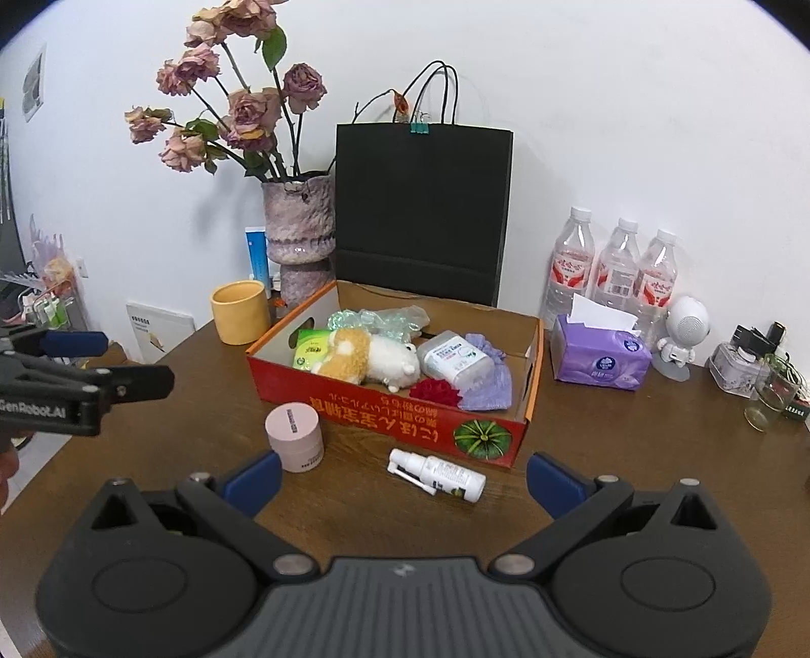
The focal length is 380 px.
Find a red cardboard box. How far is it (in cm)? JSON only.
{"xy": [384, 410], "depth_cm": 39.2}
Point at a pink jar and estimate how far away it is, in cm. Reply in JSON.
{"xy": [295, 430], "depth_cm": 35.6}
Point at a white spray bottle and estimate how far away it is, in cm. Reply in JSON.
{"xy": [440, 473], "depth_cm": 34.8}
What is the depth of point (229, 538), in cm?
6.1
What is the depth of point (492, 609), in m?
0.04
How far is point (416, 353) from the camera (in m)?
0.48
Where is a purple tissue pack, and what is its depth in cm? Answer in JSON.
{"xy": [599, 354], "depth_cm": 46.9}
